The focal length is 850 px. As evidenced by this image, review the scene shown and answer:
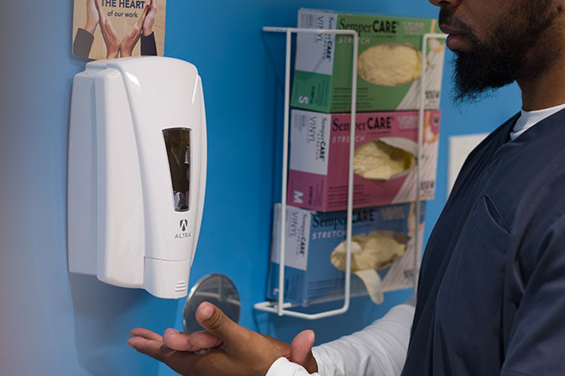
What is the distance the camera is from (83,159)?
1.00 meters

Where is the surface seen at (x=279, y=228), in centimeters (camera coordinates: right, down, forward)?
(0, 6, 124)

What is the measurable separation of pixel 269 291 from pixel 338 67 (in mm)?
345

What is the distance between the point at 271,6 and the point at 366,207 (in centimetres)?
33

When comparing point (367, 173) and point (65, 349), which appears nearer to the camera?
point (65, 349)

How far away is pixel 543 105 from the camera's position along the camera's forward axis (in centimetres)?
94

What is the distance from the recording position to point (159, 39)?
1.07m

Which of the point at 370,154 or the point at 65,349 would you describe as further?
the point at 370,154

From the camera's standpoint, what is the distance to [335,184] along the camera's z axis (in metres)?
1.20

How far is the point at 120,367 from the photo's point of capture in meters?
1.11

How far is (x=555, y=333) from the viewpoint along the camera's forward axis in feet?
2.40

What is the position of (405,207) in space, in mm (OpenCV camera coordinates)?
(195, 31, 1339)

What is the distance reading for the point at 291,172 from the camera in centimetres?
123

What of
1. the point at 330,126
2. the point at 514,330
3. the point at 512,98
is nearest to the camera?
the point at 514,330

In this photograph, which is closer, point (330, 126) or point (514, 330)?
point (514, 330)

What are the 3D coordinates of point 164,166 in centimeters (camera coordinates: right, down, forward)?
(-13, -2, 99)

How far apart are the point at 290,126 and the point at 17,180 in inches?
15.7

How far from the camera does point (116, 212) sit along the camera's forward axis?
985 mm

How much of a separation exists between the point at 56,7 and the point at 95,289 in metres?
0.34

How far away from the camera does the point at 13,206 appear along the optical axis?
0.98 metres

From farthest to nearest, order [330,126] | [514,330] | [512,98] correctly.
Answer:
[512,98] > [330,126] > [514,330]

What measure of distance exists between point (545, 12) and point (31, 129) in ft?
1.91

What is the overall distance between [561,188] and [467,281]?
0.16 m
